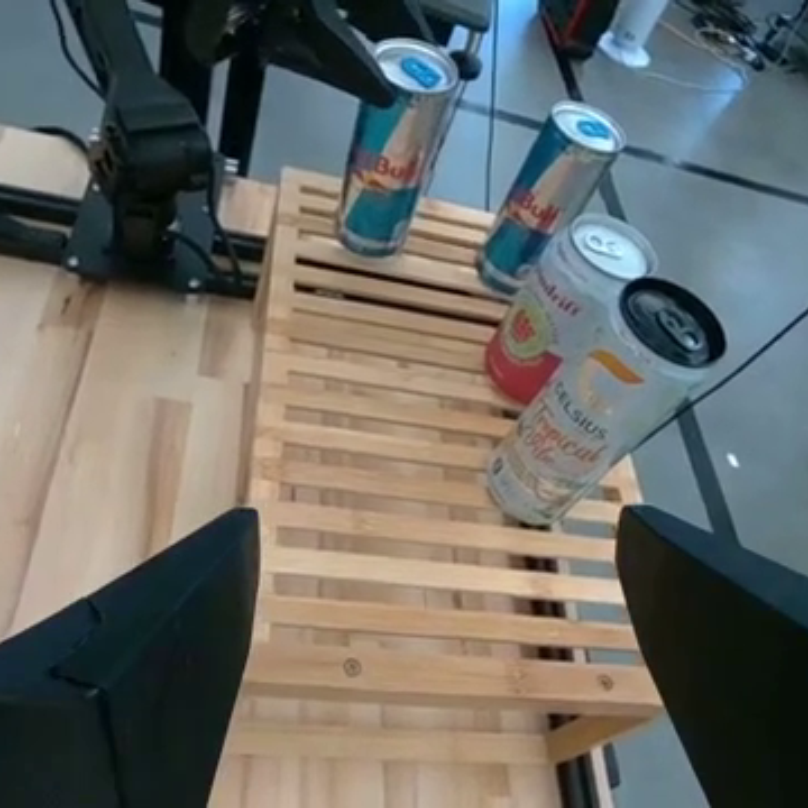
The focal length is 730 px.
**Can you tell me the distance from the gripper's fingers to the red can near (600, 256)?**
13.4 in

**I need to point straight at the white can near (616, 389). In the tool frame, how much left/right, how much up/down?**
4.0 in right, 2.2 in down

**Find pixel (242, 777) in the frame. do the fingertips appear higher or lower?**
higher

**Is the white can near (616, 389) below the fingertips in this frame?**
no

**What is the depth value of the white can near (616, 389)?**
13.3 in

